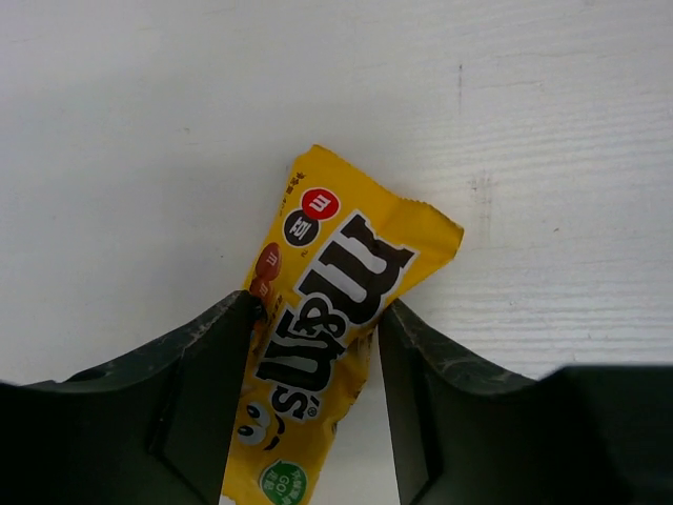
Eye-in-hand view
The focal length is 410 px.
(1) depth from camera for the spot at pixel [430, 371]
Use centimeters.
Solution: The depth of the spot at pixel [430, 371] is 7.7 cm.
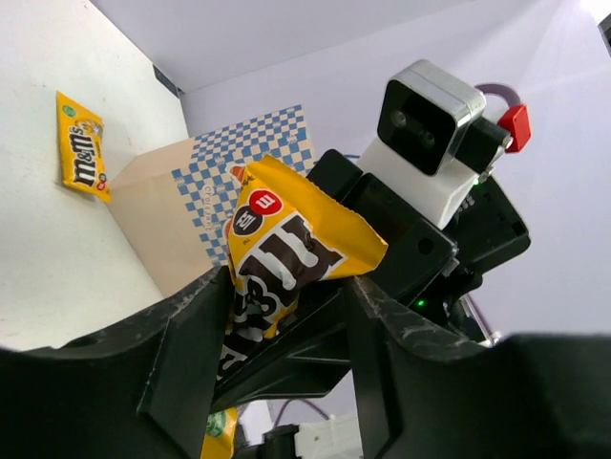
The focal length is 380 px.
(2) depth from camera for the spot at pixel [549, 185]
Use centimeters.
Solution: The depth of the spot at pixel [549, 185] is 83.4 cm.
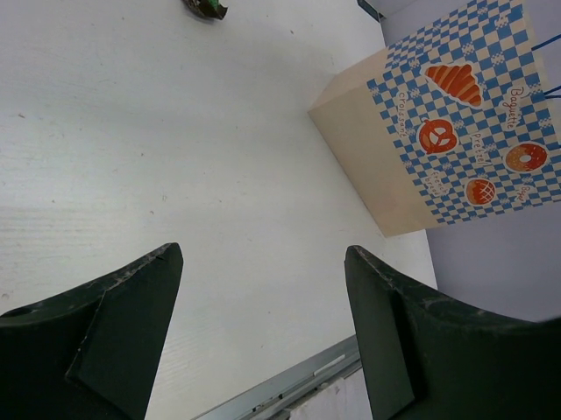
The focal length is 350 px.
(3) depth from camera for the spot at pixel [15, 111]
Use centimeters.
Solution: The depth of the spot at pixel [15, 111] is 25.3 cm.
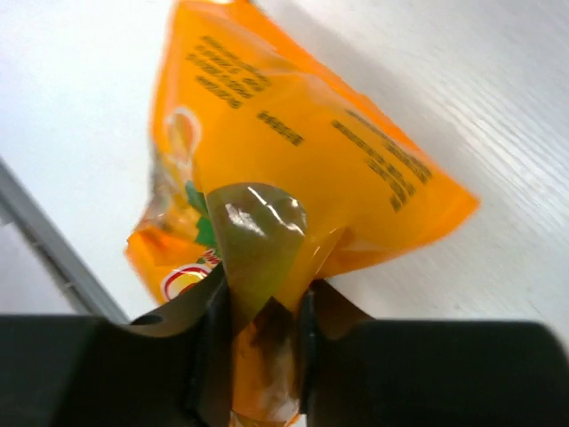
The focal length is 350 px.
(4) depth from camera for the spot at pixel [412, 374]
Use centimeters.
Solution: The depth of the spot at pixel [412, 374] is 3.1 cm.
